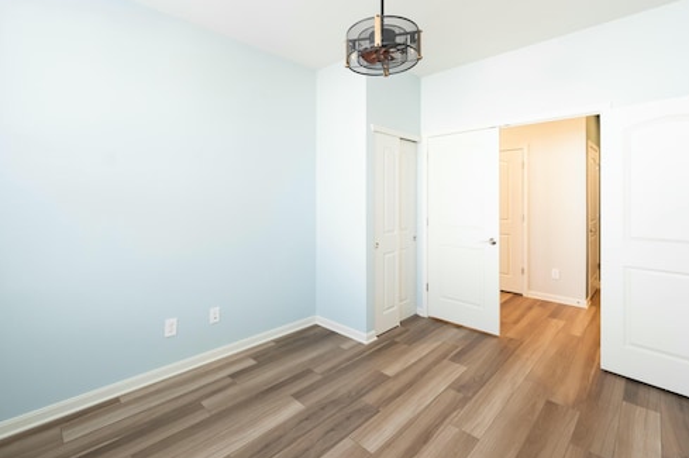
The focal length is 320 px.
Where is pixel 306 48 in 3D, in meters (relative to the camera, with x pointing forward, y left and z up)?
(3.02, 0.37, 1.68)

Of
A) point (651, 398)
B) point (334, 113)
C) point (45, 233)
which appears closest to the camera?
point (45, 233)

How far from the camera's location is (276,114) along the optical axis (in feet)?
10.4

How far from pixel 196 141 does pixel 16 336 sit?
67.7 inches

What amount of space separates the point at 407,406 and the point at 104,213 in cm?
244

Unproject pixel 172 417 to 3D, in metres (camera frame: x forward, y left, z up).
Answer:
(2.02, 1.12, -1.22)

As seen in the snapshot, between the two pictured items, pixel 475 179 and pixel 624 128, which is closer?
pixel 624 128

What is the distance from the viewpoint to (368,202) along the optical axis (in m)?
3.20

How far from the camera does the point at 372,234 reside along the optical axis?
3.28 metres

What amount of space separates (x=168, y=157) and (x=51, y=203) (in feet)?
2.60

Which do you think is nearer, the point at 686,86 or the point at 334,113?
the point at 686,86

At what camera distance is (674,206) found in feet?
7.89

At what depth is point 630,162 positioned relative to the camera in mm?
2579

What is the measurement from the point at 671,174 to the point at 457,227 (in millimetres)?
1665

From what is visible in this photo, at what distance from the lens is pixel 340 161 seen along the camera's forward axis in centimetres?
336

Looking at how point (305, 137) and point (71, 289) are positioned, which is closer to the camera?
point (71, 289)

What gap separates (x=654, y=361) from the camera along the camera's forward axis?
2.49 m

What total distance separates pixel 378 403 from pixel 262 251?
165cm

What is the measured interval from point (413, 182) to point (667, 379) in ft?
8.65

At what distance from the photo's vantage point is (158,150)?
2.37 m

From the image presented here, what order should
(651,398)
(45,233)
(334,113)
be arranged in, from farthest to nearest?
(334,113)
(651,398)
(45,233)

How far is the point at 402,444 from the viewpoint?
6.05 feet

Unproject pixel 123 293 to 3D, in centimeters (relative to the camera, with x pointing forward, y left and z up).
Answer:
(222, 159, -46)
